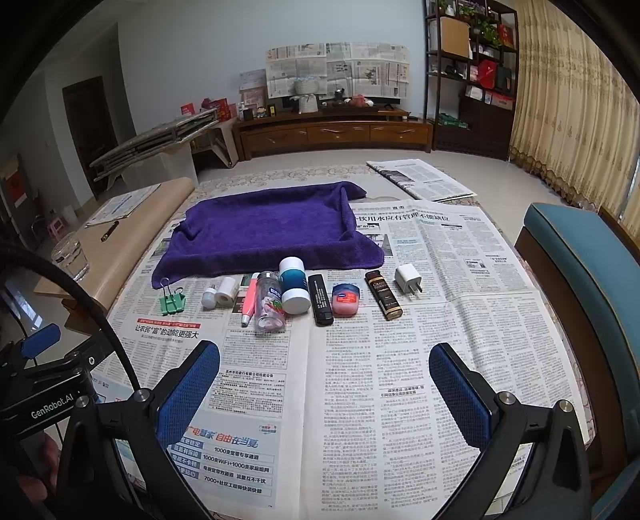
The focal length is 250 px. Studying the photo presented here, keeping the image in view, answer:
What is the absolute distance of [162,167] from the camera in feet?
4.058

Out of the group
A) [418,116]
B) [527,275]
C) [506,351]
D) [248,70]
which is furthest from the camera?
[418,116]

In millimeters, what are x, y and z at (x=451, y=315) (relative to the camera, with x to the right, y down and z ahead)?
(167, 56, 294)

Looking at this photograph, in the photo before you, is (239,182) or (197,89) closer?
(239,182)

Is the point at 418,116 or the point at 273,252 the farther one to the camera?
the point at 418,116

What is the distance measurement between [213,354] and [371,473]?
0.193 meters

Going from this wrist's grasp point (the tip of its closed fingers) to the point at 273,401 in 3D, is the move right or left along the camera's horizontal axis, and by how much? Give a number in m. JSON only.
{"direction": "left", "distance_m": 0.056}

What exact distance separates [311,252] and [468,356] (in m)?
0.254

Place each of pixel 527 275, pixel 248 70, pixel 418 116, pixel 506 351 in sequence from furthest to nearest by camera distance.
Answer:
pixel 418 116 > pixel 248 70 > pixel 527 275 > pixel 506 351

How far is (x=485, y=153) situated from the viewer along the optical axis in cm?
201.6

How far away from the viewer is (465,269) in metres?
0.345

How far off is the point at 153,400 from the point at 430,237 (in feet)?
1.416

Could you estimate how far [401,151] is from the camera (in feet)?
6.559

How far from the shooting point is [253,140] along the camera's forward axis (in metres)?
1.960

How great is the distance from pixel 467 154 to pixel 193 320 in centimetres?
275.5

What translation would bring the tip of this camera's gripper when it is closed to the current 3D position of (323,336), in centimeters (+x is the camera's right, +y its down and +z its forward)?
(-0.2, 3.9, 16.0)

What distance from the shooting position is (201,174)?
78.34 inches

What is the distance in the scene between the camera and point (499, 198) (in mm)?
1398

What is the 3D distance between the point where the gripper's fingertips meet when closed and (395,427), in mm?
156

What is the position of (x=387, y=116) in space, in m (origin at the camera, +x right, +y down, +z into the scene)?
(0.567, -1.423, 1.855)

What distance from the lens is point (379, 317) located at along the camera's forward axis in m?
0.304

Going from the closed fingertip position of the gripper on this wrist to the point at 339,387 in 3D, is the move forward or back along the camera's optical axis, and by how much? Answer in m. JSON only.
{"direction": "forward", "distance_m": 0.113}

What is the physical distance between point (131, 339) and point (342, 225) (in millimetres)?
412

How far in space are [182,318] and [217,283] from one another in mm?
81

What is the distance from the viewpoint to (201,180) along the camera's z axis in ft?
6.154

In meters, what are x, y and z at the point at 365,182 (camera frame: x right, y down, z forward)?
(0.101, -0.227, 0.584)

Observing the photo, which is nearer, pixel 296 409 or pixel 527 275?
pixel 296 409
